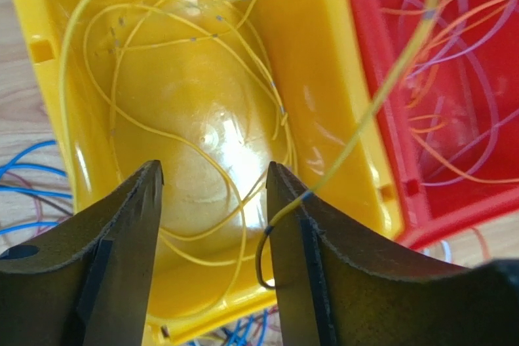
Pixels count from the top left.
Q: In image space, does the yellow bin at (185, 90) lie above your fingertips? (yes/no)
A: Yes
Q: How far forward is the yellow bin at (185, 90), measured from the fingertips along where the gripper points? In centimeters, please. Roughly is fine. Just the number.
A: 8
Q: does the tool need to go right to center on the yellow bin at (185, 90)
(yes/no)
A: No
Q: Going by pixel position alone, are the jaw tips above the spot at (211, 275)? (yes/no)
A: Yes
